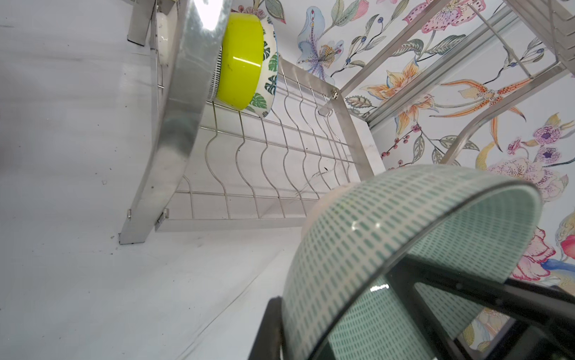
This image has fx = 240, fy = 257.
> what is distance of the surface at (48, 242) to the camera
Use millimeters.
It's 195 mm away.
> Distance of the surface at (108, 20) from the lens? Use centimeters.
The depth is 32.2 cm.
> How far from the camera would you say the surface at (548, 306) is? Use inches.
That's 3.8 in.
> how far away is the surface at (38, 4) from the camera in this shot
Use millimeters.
The surface at (38, 4) sits about 273 mm away.
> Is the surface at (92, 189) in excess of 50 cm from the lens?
no
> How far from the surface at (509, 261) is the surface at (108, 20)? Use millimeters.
They're about 466 mm apart.
